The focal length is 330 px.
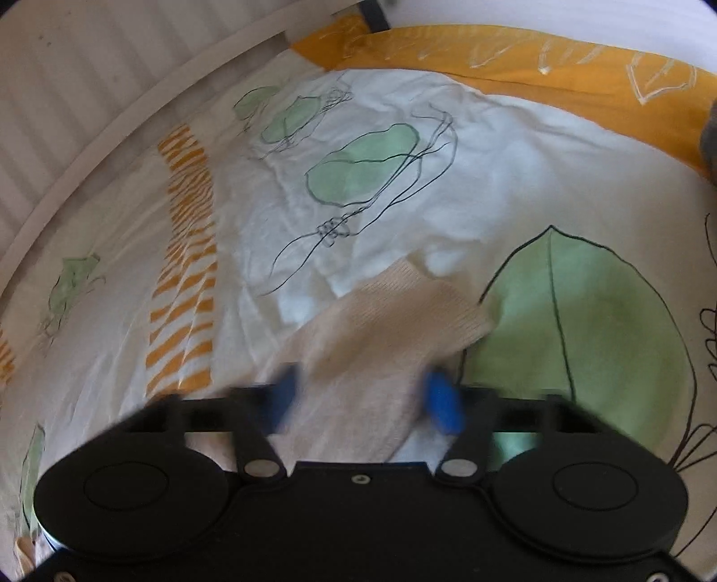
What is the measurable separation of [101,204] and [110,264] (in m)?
0.285

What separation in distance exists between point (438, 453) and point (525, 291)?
3.21 inches

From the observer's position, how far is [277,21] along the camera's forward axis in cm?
64.9

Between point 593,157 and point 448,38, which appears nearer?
point 593,157

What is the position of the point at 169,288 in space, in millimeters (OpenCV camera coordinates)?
(-204, -5, 312)

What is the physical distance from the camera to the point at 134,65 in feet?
1.860

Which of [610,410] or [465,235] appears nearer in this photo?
[610,410]

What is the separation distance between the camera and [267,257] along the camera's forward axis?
26.4cm

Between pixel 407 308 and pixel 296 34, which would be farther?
pixel 296 34

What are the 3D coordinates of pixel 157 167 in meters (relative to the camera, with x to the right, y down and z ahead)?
(-0.474, -0.291, 0.628)

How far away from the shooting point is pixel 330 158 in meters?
0.330

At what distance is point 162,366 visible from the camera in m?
0.236

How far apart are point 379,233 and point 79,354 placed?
0.435 meters

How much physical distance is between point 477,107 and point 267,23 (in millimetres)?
753

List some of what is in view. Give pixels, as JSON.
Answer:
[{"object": "white slatted bed rail", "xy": [90, 112]}]

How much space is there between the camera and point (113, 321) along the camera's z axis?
332mm

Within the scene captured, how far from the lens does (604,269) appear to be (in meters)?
0.128

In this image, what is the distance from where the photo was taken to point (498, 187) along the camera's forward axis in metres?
0.194
